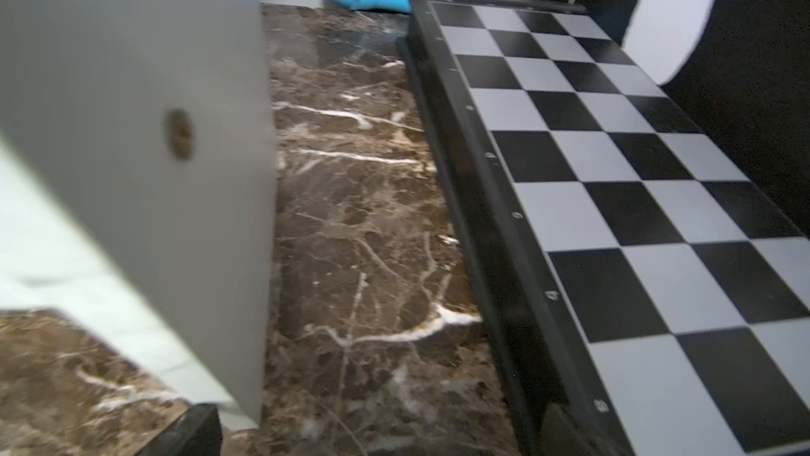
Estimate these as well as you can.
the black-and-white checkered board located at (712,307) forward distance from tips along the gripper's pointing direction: 5 cm
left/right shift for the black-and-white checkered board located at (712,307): 14 cm to the right
